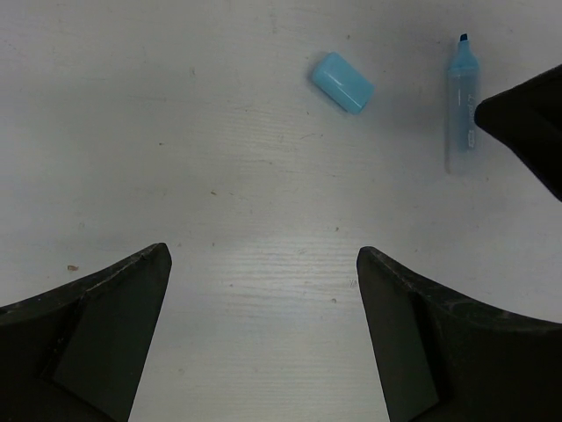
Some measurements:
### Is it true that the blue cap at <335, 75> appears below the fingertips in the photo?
No.

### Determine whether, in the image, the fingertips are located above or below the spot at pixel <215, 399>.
Above.

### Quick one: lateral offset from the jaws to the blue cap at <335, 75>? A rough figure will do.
45 mm to the right.

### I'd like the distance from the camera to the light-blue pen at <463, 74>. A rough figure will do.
250 mm.

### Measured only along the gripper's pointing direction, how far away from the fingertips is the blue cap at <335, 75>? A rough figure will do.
134 mm.

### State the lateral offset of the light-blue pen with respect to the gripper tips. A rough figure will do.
143 mm to the right.

